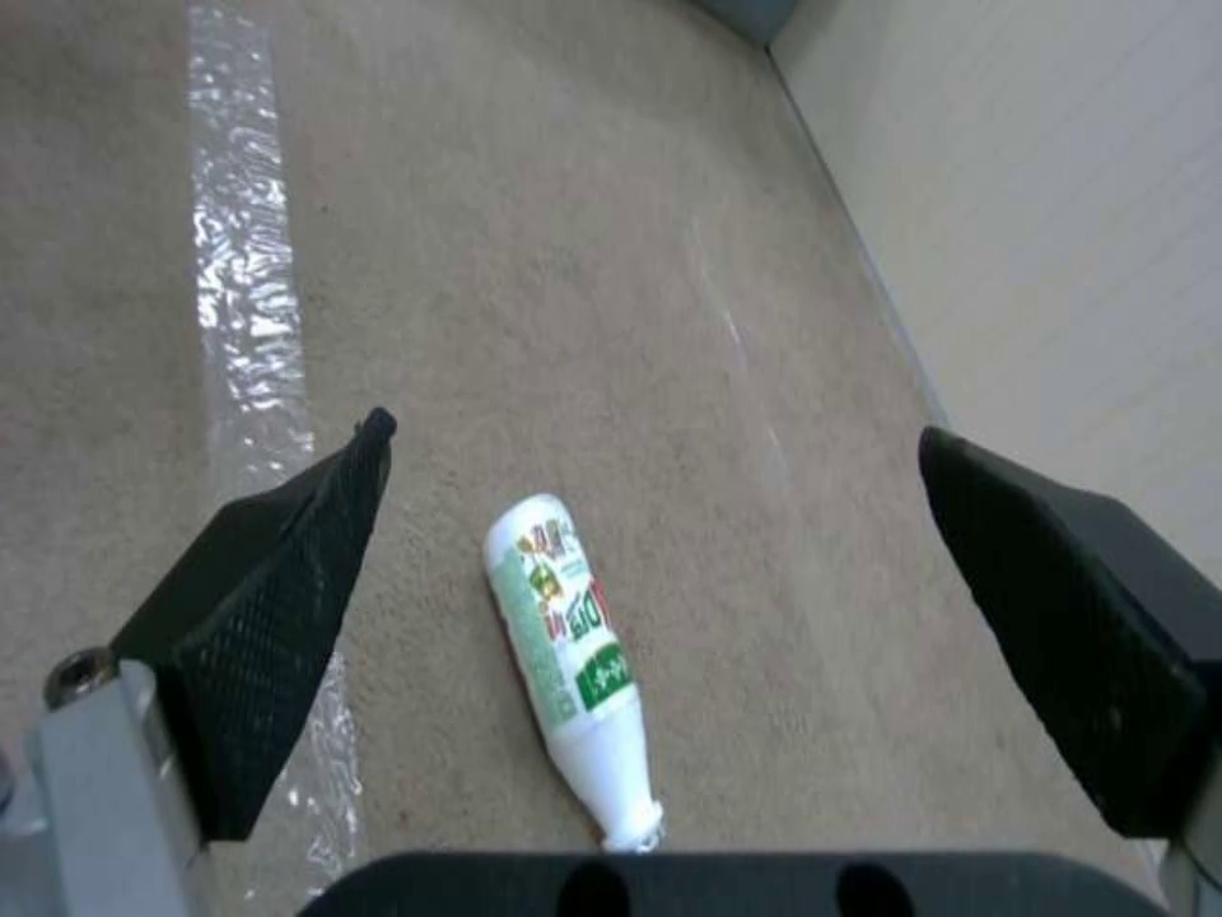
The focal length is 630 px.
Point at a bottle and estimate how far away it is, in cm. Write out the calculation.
Pixel: (583, 692)
Edges: (530, 695), (625, 661)
Size in the image = √((625 − 530)² + (695 − 661)²) = 101 px
Real size ≈ 4.9 cm
Depth = focal length × real size ÷ size in the image = 630 × 4.9 ÷ 101 = 30.6 cm
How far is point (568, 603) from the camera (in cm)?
31.4
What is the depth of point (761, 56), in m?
0.98
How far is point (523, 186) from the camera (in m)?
0.49
